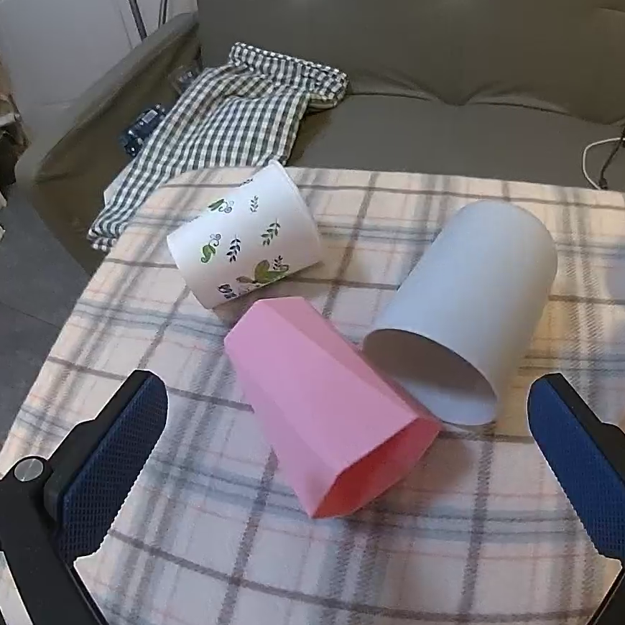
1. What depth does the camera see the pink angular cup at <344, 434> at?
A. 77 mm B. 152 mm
B.
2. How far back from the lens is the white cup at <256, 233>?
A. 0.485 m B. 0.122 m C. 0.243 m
C.
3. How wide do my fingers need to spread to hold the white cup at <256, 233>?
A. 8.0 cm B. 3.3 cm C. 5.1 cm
A.
